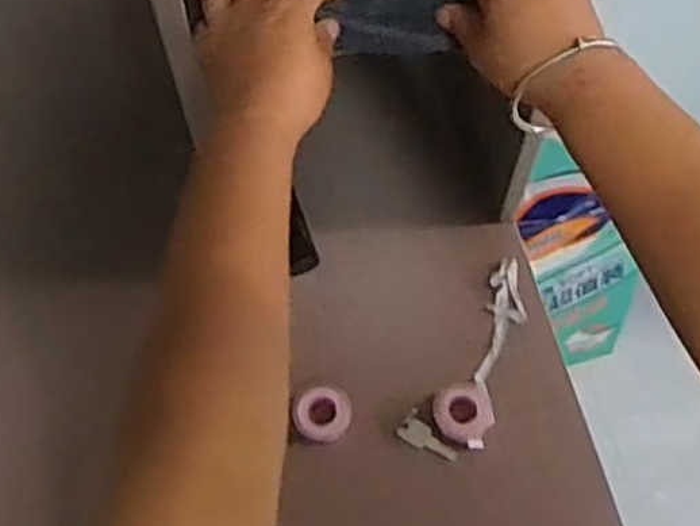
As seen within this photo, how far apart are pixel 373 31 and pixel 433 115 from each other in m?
0.36

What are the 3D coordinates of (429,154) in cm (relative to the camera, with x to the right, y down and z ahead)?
(8.4, -11.5, 89.5)

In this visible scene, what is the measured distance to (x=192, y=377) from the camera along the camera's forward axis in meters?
0.38

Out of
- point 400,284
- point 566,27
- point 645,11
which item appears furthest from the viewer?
point 645,11

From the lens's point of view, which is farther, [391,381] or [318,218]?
[318,218]

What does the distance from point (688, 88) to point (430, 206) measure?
103.6cm

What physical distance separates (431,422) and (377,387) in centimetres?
5.6

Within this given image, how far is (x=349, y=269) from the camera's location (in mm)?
830

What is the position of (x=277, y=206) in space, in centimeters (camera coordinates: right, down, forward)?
(-3.8, -3.0, 44.0)

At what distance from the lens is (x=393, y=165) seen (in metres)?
0.90

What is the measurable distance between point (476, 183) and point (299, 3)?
43.9 cm

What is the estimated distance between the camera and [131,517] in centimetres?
33.5

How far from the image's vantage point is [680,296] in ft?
1.32

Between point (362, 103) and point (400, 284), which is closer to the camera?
point (400, 284)

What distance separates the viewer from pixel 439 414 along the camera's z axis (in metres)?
0.73

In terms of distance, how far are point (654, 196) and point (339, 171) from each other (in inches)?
20.22

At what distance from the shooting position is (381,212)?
0.89 metres

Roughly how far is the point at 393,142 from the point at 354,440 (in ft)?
1.08

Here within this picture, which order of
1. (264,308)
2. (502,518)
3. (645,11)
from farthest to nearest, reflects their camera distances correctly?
1. (645,11)
2. (502,518)
3. (264,308)

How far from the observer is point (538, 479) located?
73.3 centimetres

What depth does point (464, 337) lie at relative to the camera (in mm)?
771

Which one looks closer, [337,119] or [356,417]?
[356,417]

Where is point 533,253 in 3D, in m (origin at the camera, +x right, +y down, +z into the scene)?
(0.288, -0.015, 1.328)
